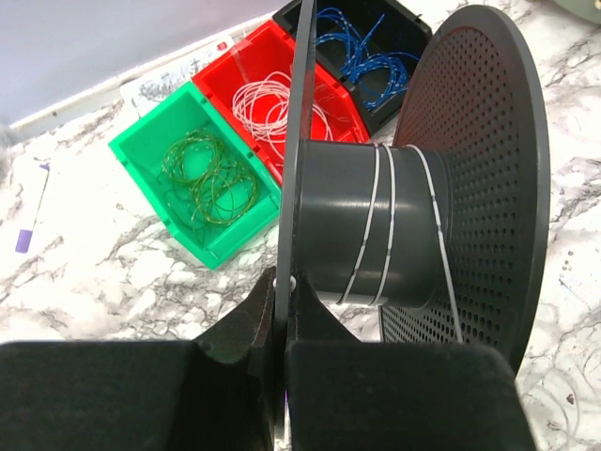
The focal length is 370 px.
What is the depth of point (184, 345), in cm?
3.5
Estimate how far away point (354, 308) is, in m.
0.424
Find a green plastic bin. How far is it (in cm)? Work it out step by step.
Location: (141, 147)
Edge pixels: (150, 113), (248, 239)
Apparent size = √((248 - 150)² + (239 - 113)²) = 160 px
True size ≈ 18.3 cm
Distance = focal length × true size / apparent size = 370 × 18.3 / 160 = 42.3 cm
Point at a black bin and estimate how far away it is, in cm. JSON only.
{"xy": [404, 32], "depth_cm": 43.4}
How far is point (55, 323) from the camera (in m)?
0.458
